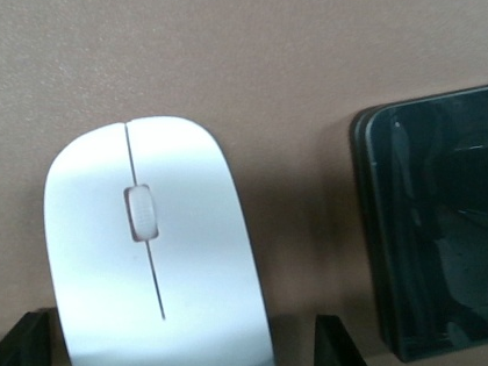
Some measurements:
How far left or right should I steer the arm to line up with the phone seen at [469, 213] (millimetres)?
92 mm to the right

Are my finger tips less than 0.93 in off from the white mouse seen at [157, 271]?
no

